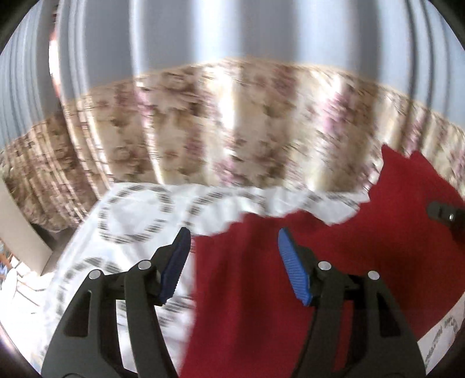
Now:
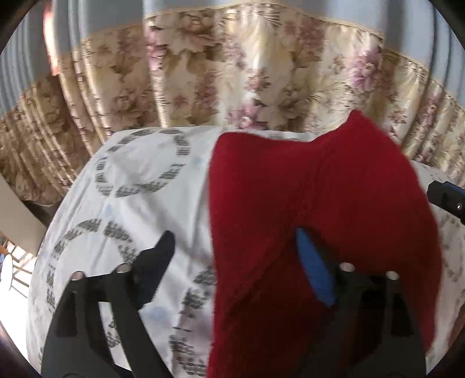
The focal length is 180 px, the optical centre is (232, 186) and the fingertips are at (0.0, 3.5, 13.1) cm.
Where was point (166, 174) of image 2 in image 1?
[153, 228]
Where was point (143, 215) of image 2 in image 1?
[133, 259]
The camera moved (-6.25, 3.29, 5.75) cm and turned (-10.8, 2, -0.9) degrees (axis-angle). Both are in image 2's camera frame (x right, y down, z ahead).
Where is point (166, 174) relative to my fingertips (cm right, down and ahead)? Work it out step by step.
Same point in image 1: (153, 228)
Lens distortion: too large to triangulate
Depth by eye ≈ 23.1 cm
Right of the camera ≈ -8.8 cm
Down from the camera ≈ -1.6 cm
From the fingertips = (right, down, depth) - fingertips = (-8.8, -1.6, 23.1) - (0.0, 3.5, 13.1) = (-8.8, -5.1, 10.0) cm
Between the fingers? no
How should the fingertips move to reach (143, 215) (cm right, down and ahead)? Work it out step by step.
Same point in image 1: (133, 259)
Lens distortion: too large to triangulate
Depth by eye ≈ 18.5 cm
Right of the camera ≈ -10.1 cm
Down from the camera ≈ 3.4 cm
From the fingertips = (right, down, depth) - fingertips = (-10.1, 3.4, 18.5) - (0.0, 3.5, 13.1) = (-10.1, -0.1, 5.4) cm
Between the fingers? no
